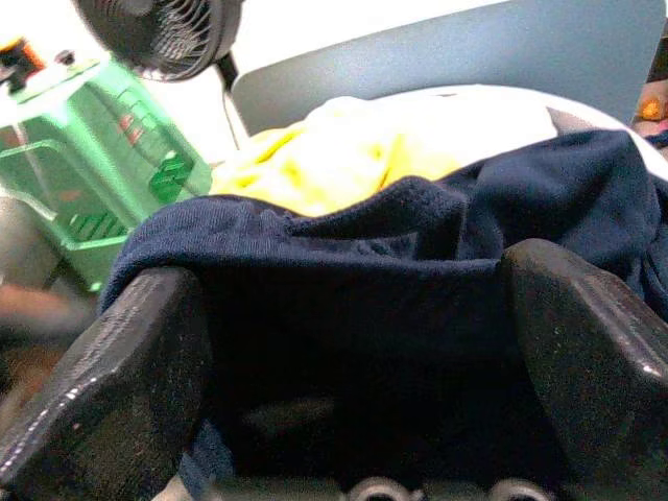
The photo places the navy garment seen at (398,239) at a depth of 12 centimeters.
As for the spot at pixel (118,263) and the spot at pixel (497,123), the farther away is the spot at pixel (497,123).
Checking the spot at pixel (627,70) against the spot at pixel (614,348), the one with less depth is the spot at pixel (614,348).
